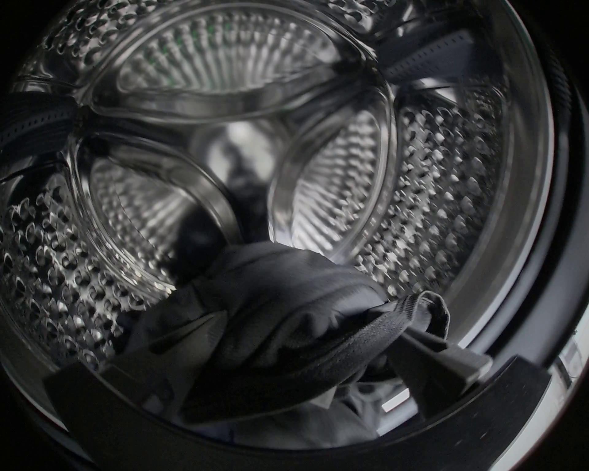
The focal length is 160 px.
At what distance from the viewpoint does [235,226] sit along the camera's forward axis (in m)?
0.186

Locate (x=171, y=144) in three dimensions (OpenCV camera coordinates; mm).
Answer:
(-129, -96, 128)

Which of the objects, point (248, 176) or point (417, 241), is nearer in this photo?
point (248, 176)

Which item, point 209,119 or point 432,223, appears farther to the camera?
point 432,223

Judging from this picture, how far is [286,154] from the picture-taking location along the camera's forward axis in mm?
165

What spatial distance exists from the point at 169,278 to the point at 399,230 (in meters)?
0.393

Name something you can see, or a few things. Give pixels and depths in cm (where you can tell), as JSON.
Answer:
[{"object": "banded hem", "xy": [423, 307]}, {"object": "drum", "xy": [430, 184], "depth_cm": 18.2}, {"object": "mound", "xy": [288, 289]}]

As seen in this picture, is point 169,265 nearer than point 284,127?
No

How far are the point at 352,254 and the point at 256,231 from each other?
0.202m

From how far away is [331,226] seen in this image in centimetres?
30.0

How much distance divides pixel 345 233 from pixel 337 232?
0.017 meters

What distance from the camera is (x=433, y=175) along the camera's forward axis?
0.567 ft

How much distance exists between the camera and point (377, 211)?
0.925ft

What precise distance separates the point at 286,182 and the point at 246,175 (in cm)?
4.5

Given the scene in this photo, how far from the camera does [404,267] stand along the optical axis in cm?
21.7

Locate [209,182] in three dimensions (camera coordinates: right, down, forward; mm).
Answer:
(-92, -57, 156)

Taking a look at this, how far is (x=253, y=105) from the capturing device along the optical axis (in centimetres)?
13.1

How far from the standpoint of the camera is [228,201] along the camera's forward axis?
0.171 meters
